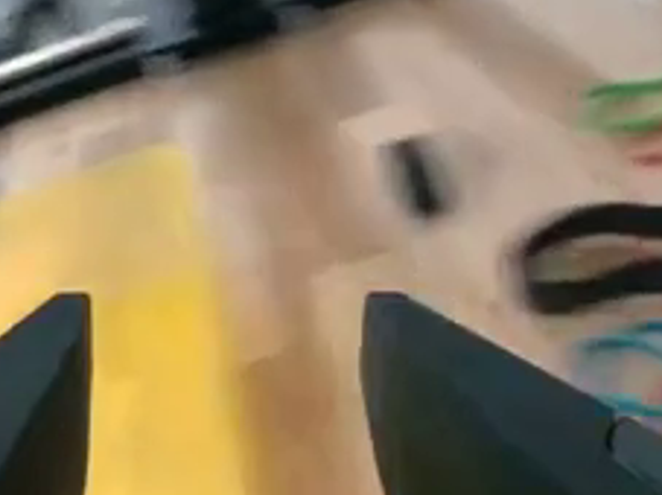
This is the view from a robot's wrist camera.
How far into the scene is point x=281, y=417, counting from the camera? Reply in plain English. It's about 34.5 centimetres away.
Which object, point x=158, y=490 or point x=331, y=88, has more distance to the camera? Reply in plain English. Point x=331, y=88.
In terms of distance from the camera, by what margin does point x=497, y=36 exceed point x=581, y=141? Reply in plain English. Just about 12.7 centimetres.
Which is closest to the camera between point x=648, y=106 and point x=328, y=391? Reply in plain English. Point x=328, y=391 is closer.
